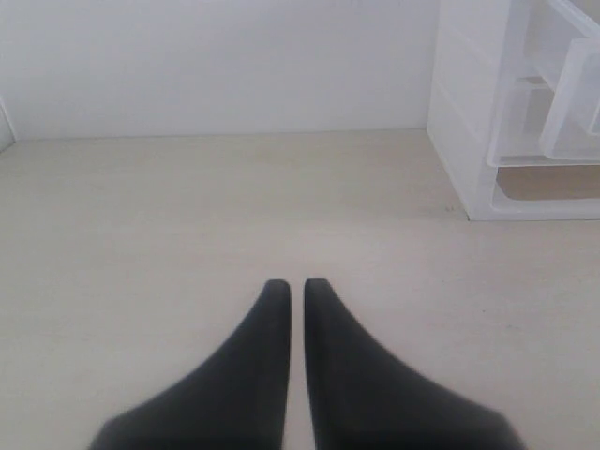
What's nearer the camera in this picture, the spot at pixel (464, 346) or the spot at pixel (244, 83)? the spot at pixel (464, 346)
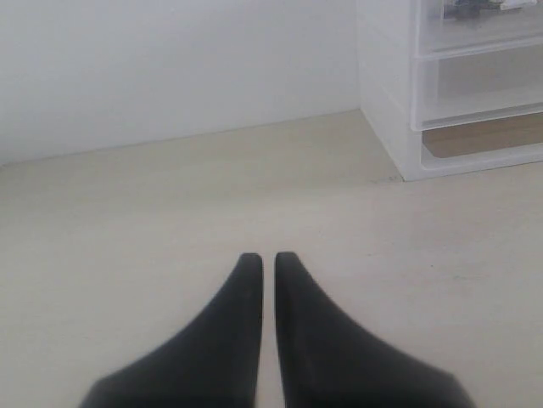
What's nearer the camera in this picture, the spot at pixel (273, 229) or the spot at pixel (60, 47)? the spot at pixel (273, 229)
